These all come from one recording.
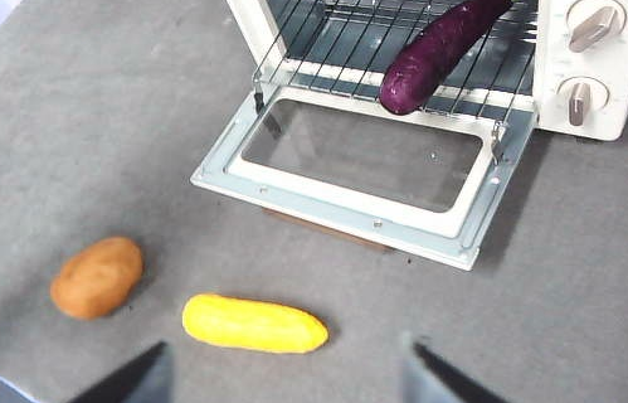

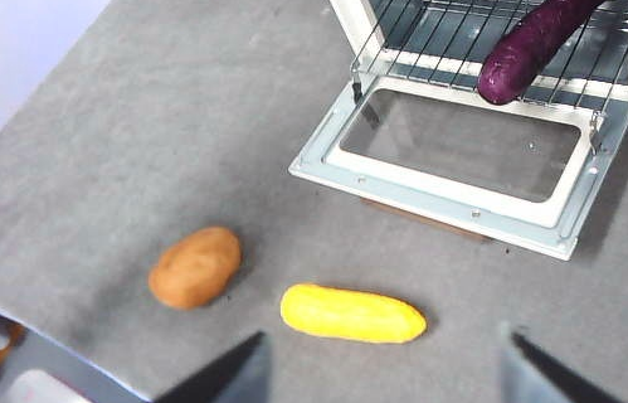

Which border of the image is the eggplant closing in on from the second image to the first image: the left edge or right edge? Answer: Left edge.
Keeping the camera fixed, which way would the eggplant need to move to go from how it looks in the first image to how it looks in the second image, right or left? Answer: Right.
